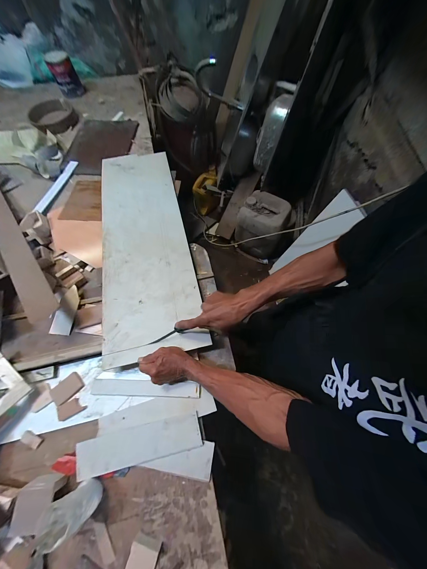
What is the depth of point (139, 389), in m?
0.466
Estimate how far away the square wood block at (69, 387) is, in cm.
46.8
